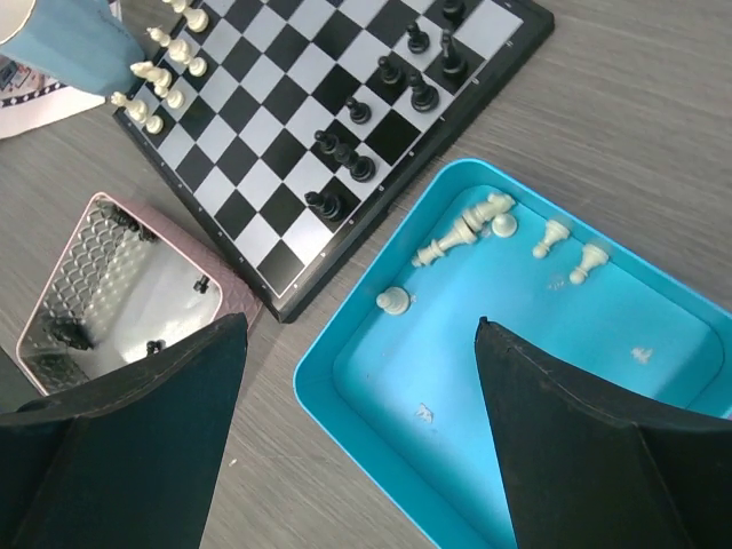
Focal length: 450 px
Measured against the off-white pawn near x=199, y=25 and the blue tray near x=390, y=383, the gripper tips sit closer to the blue tray.
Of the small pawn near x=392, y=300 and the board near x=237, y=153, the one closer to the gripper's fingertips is the small pawn.
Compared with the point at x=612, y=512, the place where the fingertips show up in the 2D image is higher.
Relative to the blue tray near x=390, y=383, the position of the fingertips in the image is higher.
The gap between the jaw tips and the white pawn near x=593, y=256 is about 18cm.
